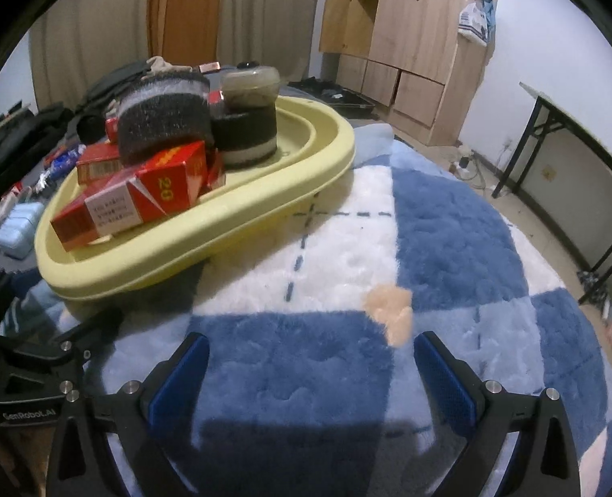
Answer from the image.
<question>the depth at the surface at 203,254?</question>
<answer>That's 12.2 cm.</answer>
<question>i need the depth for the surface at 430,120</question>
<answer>130.9 cm from the camera.</answer>
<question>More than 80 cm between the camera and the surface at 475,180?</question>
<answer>Yes</answer>
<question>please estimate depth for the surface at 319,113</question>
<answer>19.9 cm or so.</answer>
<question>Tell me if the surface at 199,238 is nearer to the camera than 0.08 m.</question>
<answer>No</answer>
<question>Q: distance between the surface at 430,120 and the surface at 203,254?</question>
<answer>Best guess: 168.7 cm.</answer>
